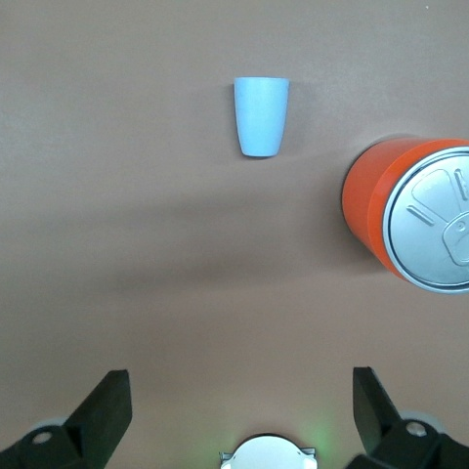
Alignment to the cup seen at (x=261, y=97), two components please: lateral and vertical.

0.006 m to the right; 0.206 m up

